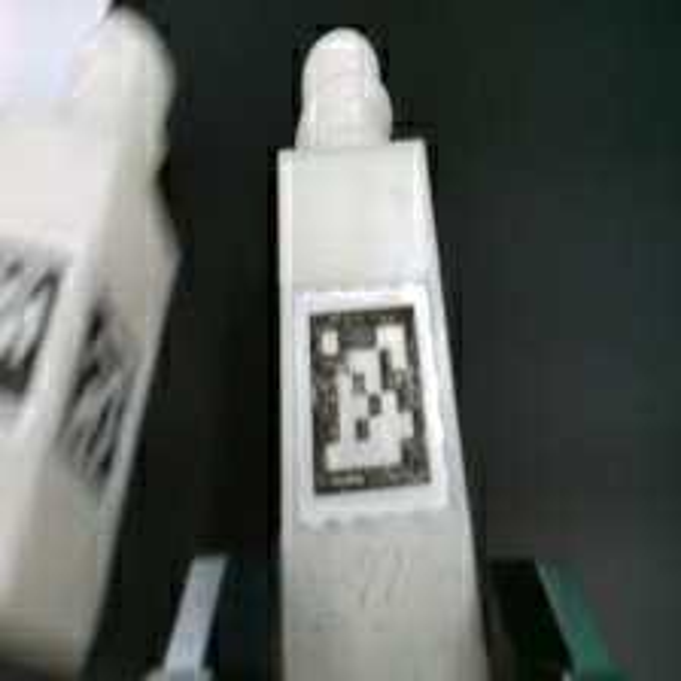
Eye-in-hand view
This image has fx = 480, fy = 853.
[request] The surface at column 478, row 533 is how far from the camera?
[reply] ~11.1 cm.
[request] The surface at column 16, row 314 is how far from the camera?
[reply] ~9.1 cm.
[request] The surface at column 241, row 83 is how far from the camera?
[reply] ~14.9 cm.
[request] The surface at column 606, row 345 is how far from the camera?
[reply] ~12.4 cm.
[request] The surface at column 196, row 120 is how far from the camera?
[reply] ~14.5 cm.
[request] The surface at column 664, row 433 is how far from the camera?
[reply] ~11.7 cm.
